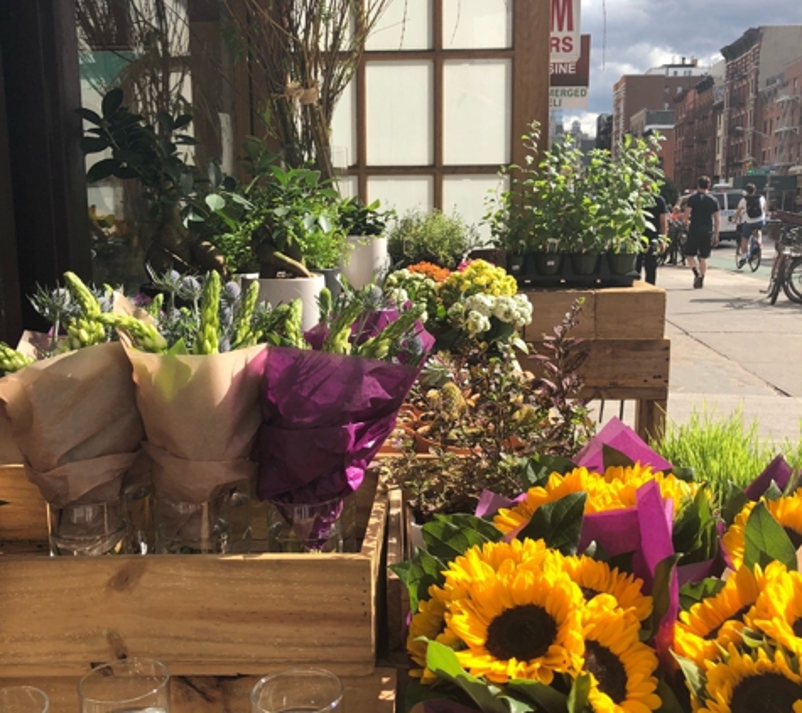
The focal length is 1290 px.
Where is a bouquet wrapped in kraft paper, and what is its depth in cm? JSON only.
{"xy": [200, 411], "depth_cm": 166.5}
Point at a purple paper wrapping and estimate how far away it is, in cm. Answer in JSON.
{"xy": [325, 421], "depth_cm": 171.9}
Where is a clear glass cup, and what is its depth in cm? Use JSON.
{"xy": [311, 526], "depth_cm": 182.1}
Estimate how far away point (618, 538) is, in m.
1.561
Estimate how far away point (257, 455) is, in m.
1.789
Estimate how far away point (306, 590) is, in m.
1.745
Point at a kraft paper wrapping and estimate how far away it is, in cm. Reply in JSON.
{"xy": [200, 419], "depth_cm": 167.2}
